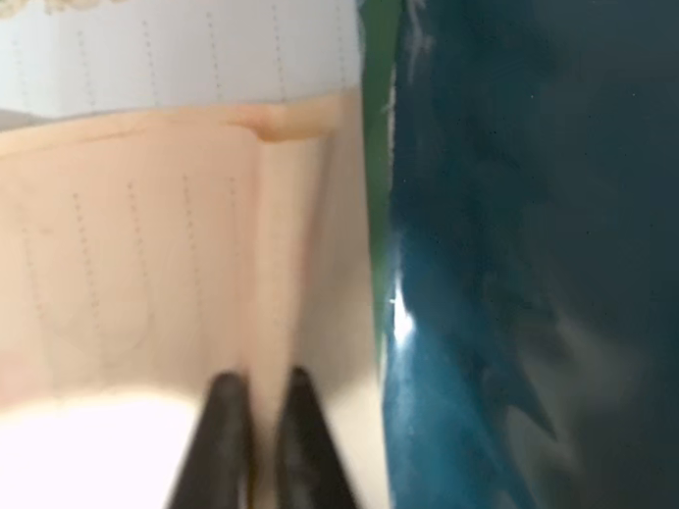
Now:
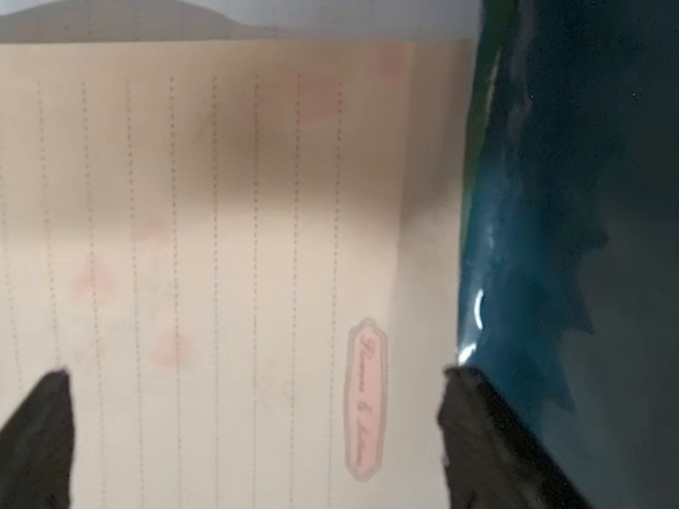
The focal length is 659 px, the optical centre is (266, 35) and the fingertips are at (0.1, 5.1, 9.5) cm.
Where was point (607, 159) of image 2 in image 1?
[535, 199]
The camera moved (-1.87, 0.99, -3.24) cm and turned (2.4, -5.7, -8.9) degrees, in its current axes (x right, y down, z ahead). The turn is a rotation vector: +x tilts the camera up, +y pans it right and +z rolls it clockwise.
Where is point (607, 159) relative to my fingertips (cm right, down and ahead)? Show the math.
In image 1: (535, 199)
Lens distortion: small
Without the rotation = (535, 199) rotated by (-2.4, 5.7, 8.9) degrees = (586, 284)
Disparity in y = 284 - 159 = 125 px
Pixels from centre = 284 - 35 = 249 px
Depth = (focal length · move down - pixels from centre · move ahead) / disparity = (659 · 0.99 - 249 · (-3.24)) / 125 = (652.41 - (-806.76)) / 125 = 1459.17 / 125 = 11.7 cm
Right of the camera = (x - centre x) · depth / focal length = (607 - 266) · 11.7 / 659 = 6.1 cm
Down from the camera = (y - centre y) · depth / focal length = (159 - 35) · 11.7 / 659 = 2.2 cm
Offset = (right, down, depth) - fingertips = (6.1, 2.2, 11.7) - (0.1, 5.1, 9.5) = (6.0, -2.9, 2.2) cm
Is that point where the fingertips would close? no
